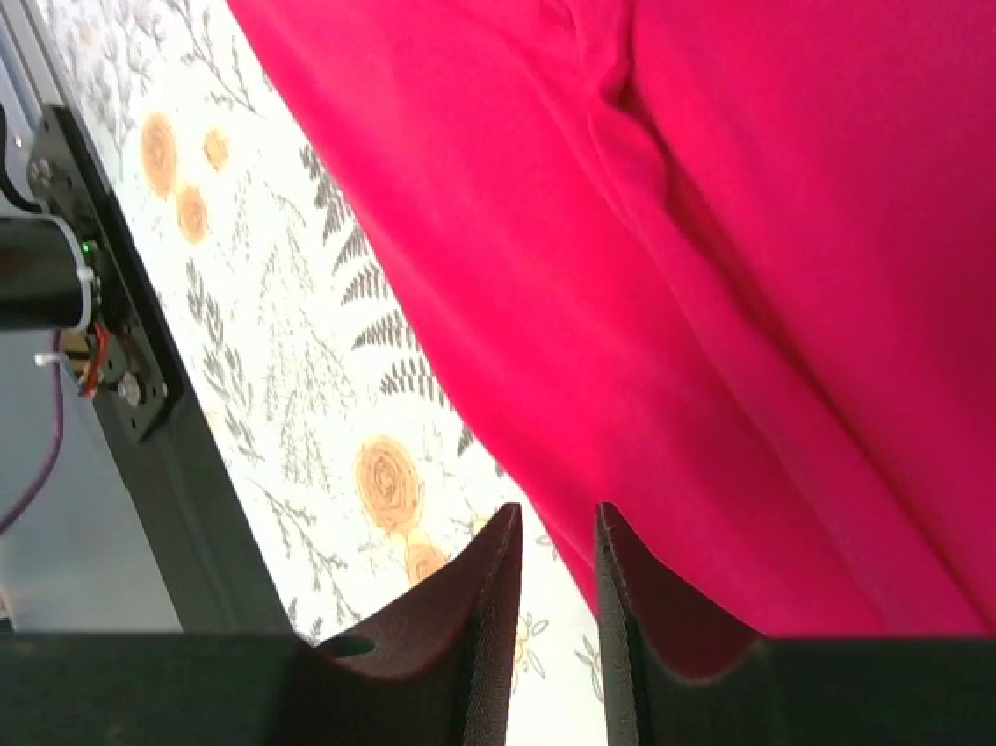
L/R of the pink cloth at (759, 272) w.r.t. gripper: Right
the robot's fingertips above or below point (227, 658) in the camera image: Above
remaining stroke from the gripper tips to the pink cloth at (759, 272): 5 centimetres
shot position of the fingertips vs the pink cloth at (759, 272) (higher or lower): Lower
